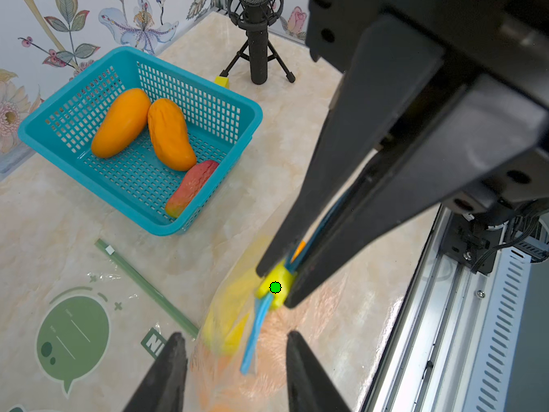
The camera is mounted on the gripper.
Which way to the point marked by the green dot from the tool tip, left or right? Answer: Right for the point marked by the green dot.
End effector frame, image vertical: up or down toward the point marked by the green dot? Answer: Head up to aim at the point marked by the green dot.
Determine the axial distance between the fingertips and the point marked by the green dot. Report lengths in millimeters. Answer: 12 mm or so.
